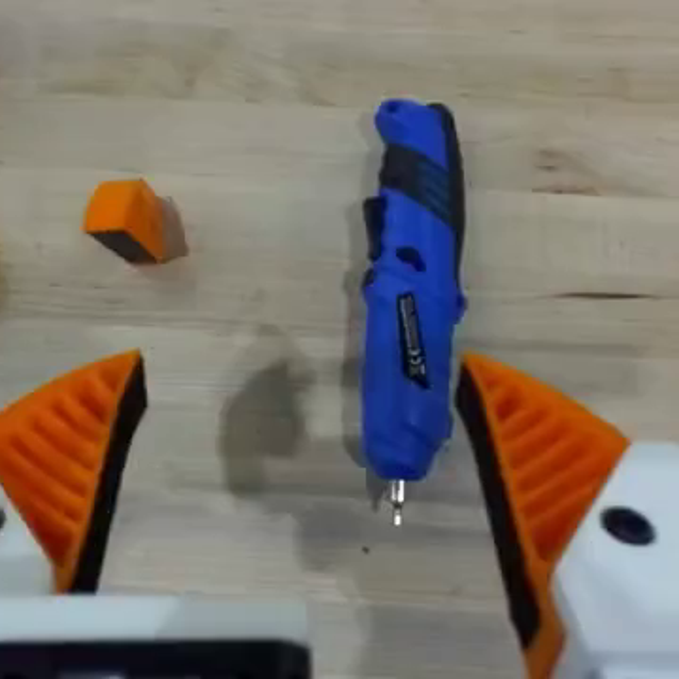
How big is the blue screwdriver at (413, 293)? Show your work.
Actual size ≈ 19.9 cm
Endpoints: (412, 480), (416, 102)
Size in pixels = √((416 − 412)² + (480 − 102)²) = 378 px
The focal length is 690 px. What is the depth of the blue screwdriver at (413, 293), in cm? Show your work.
Distance from the camera = focal length × actual size / size in pixels = 690 × 19.9 / 378 = 36.3 cm
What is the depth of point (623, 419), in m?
0.387
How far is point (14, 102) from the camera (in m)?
0.412
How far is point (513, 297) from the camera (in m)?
0.393
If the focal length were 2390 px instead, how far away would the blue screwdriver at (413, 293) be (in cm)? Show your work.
Distance from the camera = focal length × actual size / size in pixels = 2390 × 19.9 / 378 = 125.8 cm
